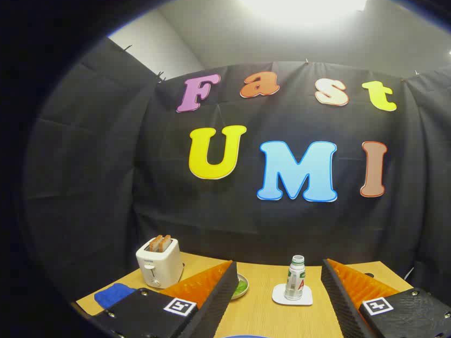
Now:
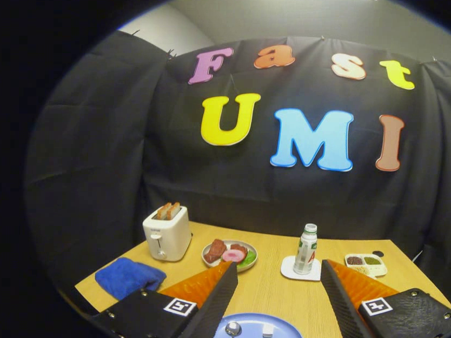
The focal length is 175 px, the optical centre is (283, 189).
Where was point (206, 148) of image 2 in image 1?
[194, 181]
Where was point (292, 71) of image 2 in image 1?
[277, 100]
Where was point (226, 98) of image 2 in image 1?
[213, 130]
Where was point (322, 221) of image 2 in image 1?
[310, 249]
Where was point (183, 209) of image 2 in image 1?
[174, 241]
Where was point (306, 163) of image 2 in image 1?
[292, 196]
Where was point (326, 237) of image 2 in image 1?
[315, 264]
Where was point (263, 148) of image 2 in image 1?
[249, 181]
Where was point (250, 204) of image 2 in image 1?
[239, 236]
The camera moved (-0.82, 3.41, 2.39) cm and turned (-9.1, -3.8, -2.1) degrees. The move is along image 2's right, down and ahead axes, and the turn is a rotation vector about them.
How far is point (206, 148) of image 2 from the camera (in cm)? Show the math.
Match in image 1: (194, 181)
Lens distortion: too large to triangulate
Depth ≈ 70.1 cm
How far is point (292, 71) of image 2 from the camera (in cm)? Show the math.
Match in image 1: (277, 100)
Lens distortion: too large to triangulate
Depth ≈ 60.8 cm
